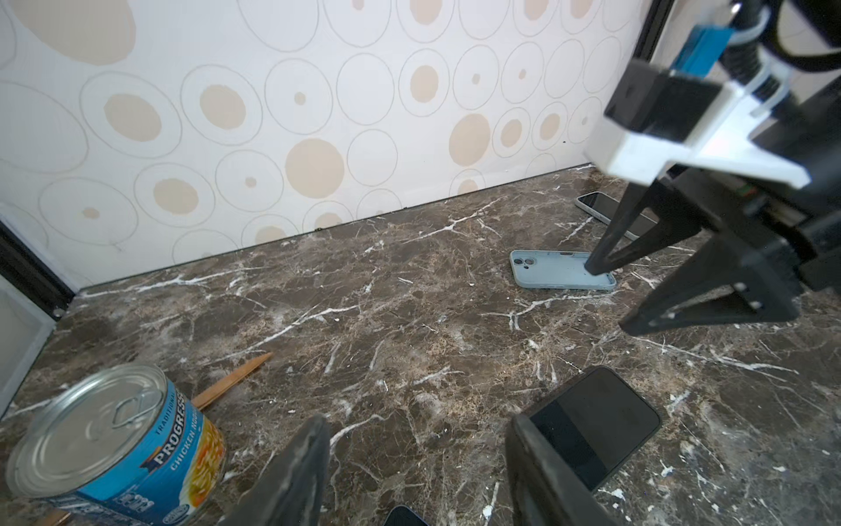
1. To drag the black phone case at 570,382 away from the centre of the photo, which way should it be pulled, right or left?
right
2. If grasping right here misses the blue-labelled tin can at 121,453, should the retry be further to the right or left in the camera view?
left
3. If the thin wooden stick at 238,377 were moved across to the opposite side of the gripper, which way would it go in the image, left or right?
right
